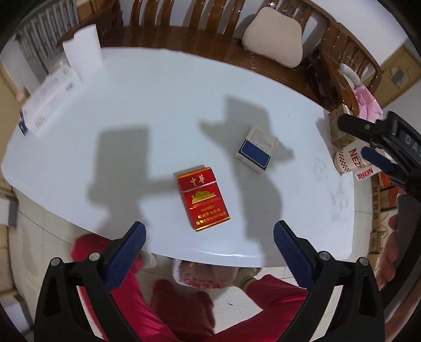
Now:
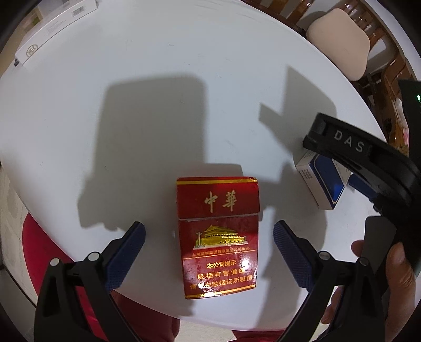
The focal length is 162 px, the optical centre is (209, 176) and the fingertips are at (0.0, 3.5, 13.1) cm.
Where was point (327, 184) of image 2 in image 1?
[255, 159]
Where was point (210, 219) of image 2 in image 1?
[195, 189]
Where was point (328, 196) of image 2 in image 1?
[258, 164]
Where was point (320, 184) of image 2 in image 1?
[250, 160]
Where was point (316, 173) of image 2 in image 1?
[245, 155]
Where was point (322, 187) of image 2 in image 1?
[252, 161]
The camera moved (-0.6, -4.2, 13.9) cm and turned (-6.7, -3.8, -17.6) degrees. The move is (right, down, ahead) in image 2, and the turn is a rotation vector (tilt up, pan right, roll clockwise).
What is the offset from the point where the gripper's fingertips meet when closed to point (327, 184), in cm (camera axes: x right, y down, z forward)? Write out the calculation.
Same point in image 1: (255, 159)
Lens distortion: too large to triangulate
Estimated depth ≈ 12.6 cm
Right of the camera ≈ 11.4 cm
Down from the camera ≈ 0.7 cm
From the fingertips = (right, down, depth) − fingertips = (11.4, 0.7, 12.6) − (0.0, 3.5, 13.1) = (11.4, -2.8, -0.5) cm
Is that point where the fingertips would close? no
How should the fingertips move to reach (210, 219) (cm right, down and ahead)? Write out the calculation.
Same point in image 1: (195, 189)
Lens distortion: small
Without the rotation = (195, 189) rotated by (6.7, 3.8, 17.6) degrees = (205, 167)
Shift in y = 167 − 219 = -52 px
Pixels from centre = 167 − 176 = -9 px
Depth = (focal length × move down − pixels from centre × move ahead) ÷ shift = (162 × (-4.2) − (-9) × 13.9) ÷ (-52) = (-680.4 − (-125.1)) ÷ (-52) = -555.3 ÷ (-52) = 10.7 cm
Right of the camera = (x − centre x) × depth ÷ focal length = (210 − 209) × 10.7 ÷ 162 = 0.1 cm
Down from the camera = (y − centre y) × depth ÷ focal length = (219 − 176) × 10.7 ÷ 162 = 2.8 cm
From the fingertips = (right, down, depth) − fingertips = (0.1, 2.8, 10.7) − (0.0, 3.5, 13.1) = (0.1, -0.7, -2.4) cm
Is that point where the fingertips would close? maybe
